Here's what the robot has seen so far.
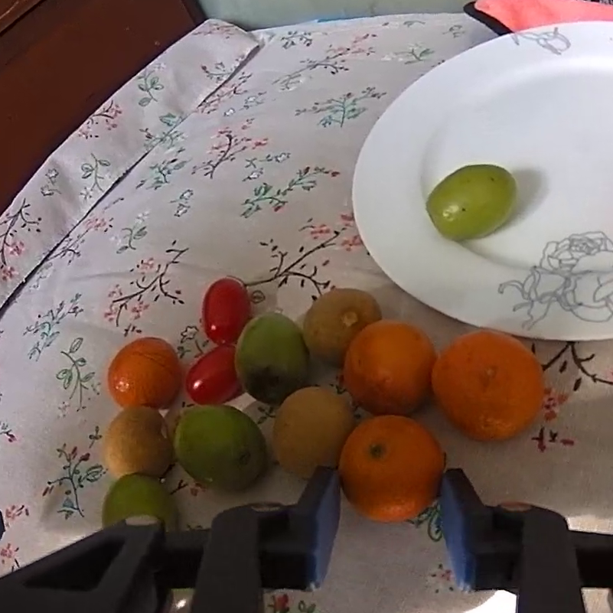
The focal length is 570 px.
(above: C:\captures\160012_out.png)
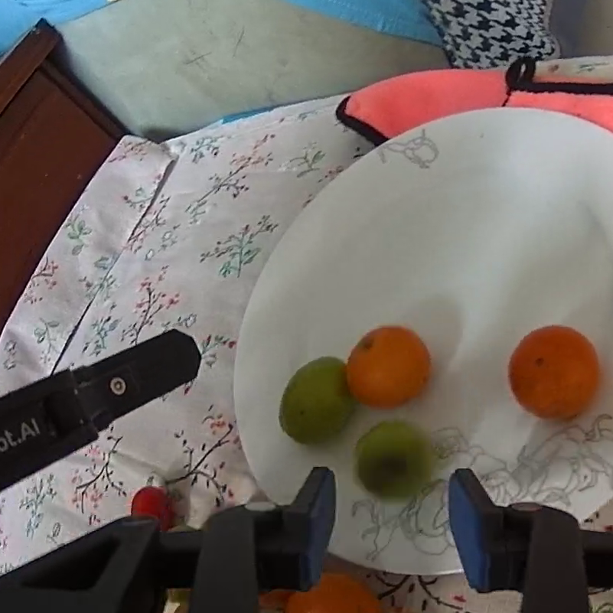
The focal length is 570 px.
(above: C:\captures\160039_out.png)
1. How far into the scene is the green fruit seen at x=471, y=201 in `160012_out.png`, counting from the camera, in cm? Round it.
Around 21 centimeters.
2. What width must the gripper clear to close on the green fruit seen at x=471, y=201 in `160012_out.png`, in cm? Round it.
Around 4 centimeters.
